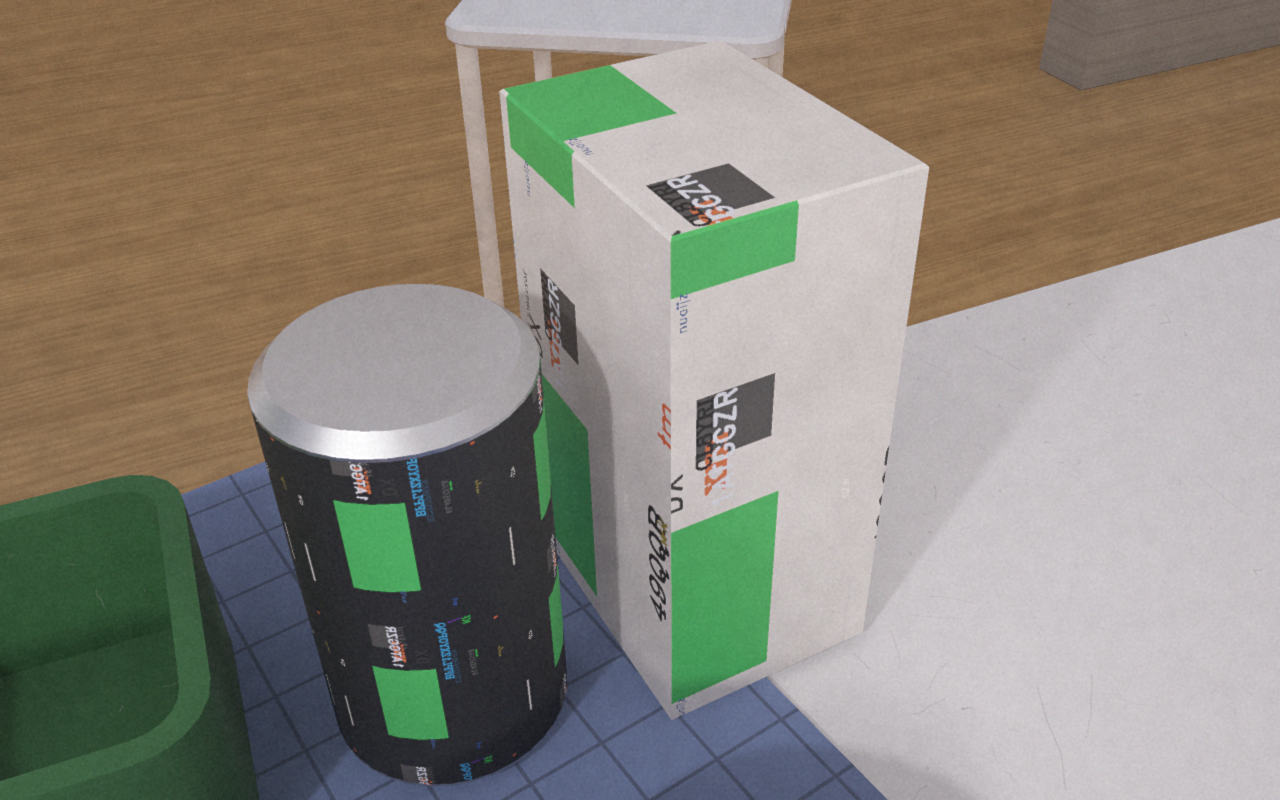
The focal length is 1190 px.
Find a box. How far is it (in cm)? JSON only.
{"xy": [712, 353], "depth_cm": 26.4}
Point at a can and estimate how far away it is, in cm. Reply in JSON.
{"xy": [420, 524], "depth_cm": 25.8}
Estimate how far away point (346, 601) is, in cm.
27.5
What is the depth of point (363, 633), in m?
0.281
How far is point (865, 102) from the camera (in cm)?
242.0
